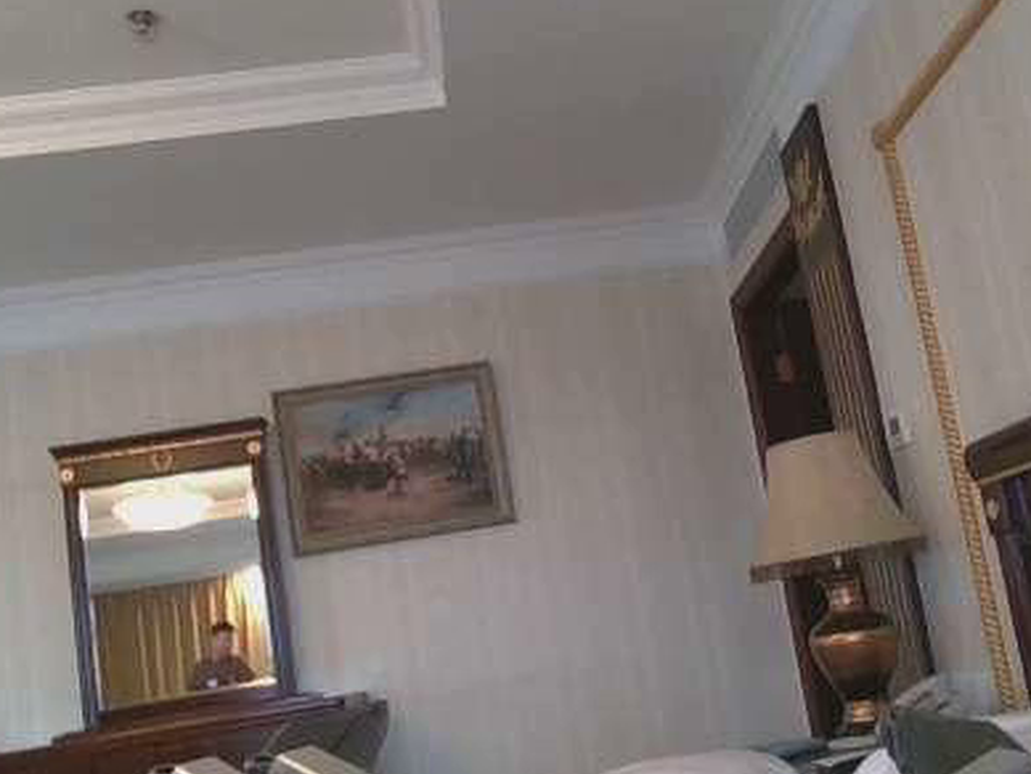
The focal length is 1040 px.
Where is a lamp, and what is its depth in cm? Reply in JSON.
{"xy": [830, 510], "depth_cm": 231.5}
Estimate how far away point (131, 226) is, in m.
3.21
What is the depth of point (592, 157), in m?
3.29
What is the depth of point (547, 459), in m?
3.60
